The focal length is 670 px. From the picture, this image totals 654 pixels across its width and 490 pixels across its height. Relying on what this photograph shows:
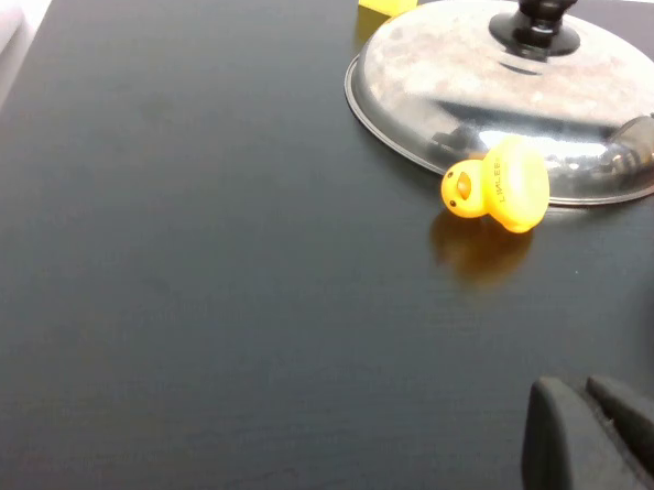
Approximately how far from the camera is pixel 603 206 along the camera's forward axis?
0.366 metres

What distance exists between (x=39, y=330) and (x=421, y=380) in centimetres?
14.7

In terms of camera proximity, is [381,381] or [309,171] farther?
[309,171]

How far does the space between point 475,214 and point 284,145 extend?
0.113 m

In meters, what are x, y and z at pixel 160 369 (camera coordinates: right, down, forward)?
(-0.062, 0.046, 0.246)

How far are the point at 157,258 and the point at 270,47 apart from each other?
0.732ft

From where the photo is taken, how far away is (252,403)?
0.241 meters

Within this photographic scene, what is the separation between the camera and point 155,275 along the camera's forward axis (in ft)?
0.928

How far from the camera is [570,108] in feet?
1.220

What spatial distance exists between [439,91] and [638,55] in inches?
6.25

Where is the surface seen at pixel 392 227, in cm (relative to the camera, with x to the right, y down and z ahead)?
(3.2, -0.9, 33.0)

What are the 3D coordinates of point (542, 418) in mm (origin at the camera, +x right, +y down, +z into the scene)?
(33, 27, 104)

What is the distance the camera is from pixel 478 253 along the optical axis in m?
0.323

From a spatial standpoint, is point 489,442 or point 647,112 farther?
point 647,112

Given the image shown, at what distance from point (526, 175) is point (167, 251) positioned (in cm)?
16.9

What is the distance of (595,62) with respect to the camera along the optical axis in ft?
1.360

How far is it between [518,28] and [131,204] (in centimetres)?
25.8

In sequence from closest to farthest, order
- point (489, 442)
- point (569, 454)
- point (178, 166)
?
1. point (569, 454)
2. point (489, 442)
3. point (178, 166)

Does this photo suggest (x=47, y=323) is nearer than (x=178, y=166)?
Yes

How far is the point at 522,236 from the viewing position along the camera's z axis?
337 millimetres

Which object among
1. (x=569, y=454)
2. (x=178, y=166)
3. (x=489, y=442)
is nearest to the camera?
(x=569, y=454)

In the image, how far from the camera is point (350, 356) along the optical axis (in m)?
0.264

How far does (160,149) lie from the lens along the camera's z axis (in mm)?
353
